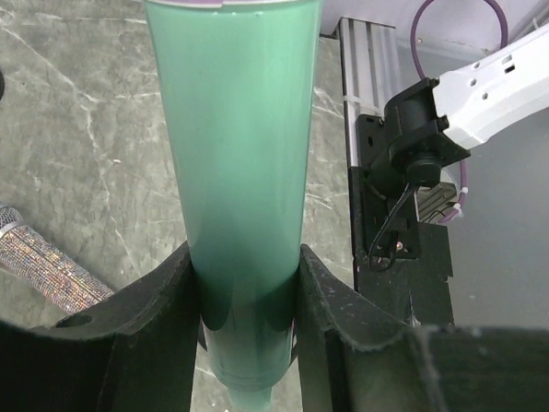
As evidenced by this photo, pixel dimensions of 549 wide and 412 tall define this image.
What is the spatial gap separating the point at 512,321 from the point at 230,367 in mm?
460

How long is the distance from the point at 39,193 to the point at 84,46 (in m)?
0.210

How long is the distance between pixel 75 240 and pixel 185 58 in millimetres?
386

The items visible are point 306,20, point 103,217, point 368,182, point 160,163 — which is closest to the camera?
point 306,20

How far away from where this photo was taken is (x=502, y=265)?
0.503 meters

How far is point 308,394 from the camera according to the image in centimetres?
9.9

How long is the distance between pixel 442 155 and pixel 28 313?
16.64 inches

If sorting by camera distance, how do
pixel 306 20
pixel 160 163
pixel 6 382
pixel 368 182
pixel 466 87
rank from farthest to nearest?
pixel 368 182 → pixel 160 163 → pixel 466 87 → pixel 306 20 → pixel 6 382

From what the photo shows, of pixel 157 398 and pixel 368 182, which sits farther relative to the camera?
pixel 368 182

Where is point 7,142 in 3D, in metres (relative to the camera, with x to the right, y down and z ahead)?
(-0.294, -0.070, 0.429)

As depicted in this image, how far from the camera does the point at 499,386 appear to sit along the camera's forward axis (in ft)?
0.103

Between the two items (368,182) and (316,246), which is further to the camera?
(368,182)

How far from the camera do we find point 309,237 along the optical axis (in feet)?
1.521

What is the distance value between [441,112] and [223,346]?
0.318m

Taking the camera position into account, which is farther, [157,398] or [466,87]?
[466,87]

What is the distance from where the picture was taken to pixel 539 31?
0.314m

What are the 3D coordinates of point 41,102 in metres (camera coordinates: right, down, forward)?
(-0.272, -0.121, 0.456)

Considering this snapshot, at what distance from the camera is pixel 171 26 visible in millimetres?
70

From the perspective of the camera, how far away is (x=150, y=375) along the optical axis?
0.075 meters

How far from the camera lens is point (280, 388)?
390 millimetres

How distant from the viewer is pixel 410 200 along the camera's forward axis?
49.7cm

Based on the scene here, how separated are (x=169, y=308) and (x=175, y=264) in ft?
0.095

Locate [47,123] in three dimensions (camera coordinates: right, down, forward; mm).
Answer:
(-260, -94, 447)
